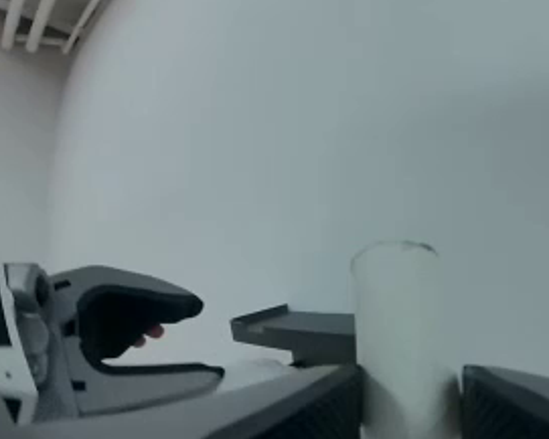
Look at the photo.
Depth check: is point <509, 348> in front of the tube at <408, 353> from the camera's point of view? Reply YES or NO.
NO.
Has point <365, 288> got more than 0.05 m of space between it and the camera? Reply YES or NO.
YES.
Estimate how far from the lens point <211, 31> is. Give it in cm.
57.8
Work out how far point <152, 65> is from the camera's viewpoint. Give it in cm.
76.7
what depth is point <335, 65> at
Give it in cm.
35.1
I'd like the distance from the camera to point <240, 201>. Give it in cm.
46.0
